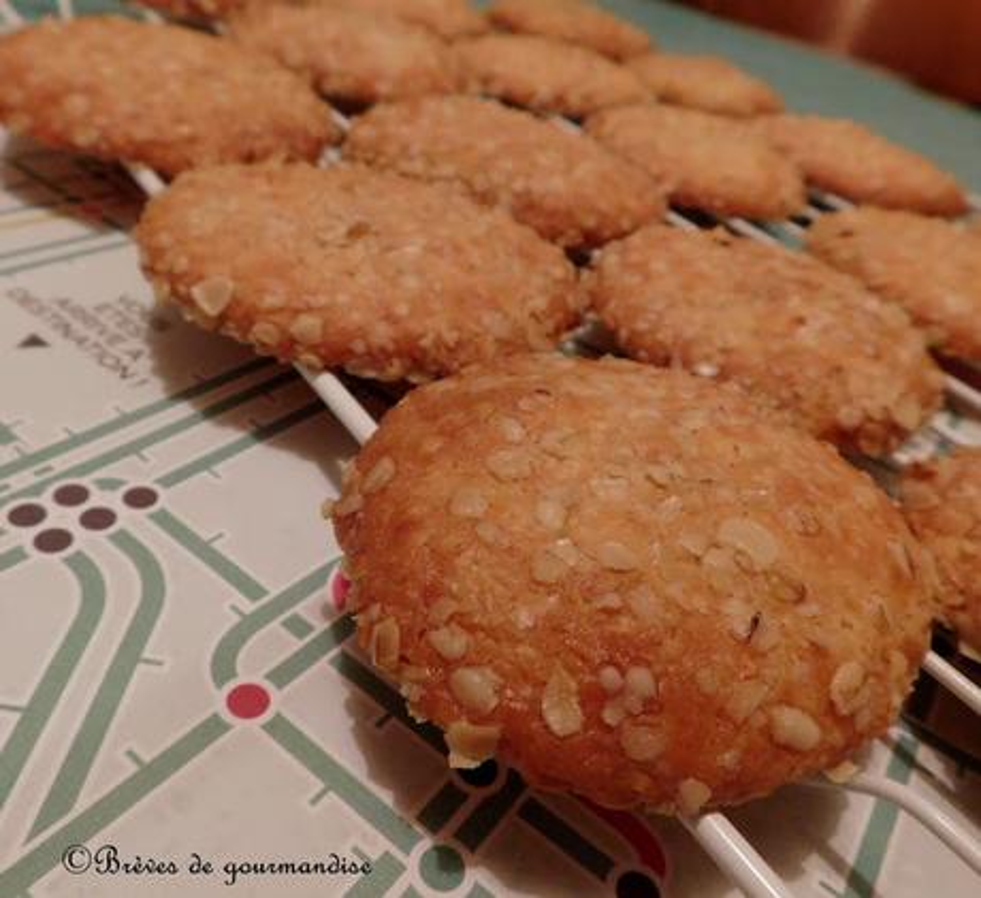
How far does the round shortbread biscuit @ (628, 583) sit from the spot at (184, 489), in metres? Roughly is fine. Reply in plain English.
Best guess: 0.07 m.

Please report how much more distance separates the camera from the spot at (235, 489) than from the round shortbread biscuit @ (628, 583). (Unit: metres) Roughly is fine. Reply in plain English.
Just about 0.04 m.

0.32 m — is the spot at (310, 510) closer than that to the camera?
Yes.

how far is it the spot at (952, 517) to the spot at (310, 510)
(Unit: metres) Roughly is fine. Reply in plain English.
I'd say 0.08 m.

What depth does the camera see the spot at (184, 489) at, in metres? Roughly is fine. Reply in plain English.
0.19 m from the camera.

